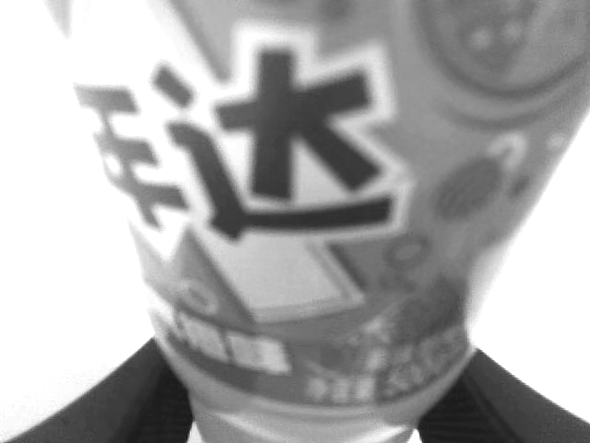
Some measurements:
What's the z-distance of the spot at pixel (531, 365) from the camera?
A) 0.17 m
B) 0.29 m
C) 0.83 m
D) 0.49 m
A
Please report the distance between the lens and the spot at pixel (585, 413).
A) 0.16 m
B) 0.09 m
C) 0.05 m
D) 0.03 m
A
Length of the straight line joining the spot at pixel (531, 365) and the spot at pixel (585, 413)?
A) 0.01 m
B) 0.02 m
B
